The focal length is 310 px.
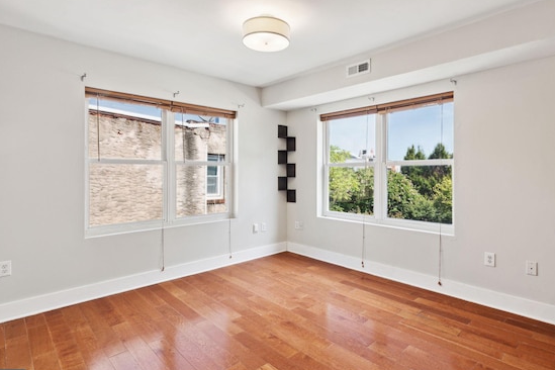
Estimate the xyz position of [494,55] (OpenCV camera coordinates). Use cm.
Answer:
(177, -106, 253)

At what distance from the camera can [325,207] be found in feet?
15.2

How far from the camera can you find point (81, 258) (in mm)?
3096

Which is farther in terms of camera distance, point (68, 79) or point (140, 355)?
point (68, 79)

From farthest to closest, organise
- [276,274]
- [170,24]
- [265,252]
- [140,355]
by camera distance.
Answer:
[265,252] > [276,274] > [170,24] > [140,355]

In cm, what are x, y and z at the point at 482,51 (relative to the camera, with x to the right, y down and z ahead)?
(165, -108, 250)

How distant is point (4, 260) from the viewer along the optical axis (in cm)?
269

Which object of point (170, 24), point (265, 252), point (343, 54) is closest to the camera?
point (170, 24)

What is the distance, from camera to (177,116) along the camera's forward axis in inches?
150

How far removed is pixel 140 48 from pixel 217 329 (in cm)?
273

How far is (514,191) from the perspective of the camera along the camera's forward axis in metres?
2.81

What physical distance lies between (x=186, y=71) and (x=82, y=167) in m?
1.62

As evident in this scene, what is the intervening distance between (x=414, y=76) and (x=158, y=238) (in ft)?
10.6

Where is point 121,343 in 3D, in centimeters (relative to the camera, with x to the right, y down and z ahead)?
(-114, 116, 235)

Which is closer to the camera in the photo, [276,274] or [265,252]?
[276,274]

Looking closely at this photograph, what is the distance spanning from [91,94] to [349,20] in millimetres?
2580

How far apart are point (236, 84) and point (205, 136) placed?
860mm

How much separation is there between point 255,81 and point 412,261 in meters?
2.98

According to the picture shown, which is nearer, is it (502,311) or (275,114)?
(502,311)

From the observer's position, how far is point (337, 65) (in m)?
3.55

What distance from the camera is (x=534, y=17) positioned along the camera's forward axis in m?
2.23

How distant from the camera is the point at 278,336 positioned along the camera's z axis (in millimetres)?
2446

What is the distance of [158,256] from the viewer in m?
3.63
